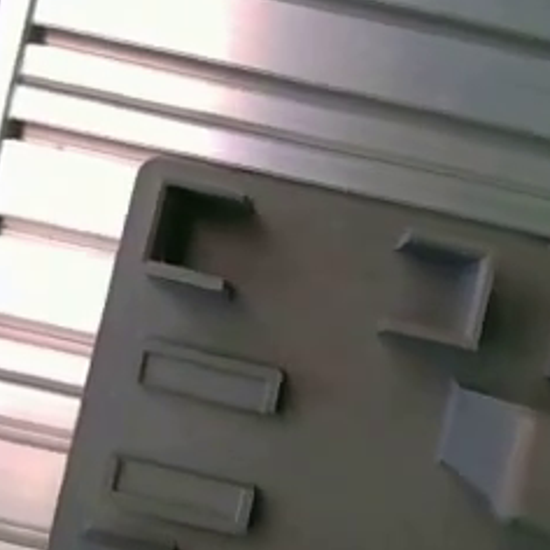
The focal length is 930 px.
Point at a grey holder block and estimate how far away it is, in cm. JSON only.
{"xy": [546, 474], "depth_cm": 23.0}
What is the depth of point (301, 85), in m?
0.379
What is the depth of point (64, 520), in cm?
36.3
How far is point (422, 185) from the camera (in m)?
0.378
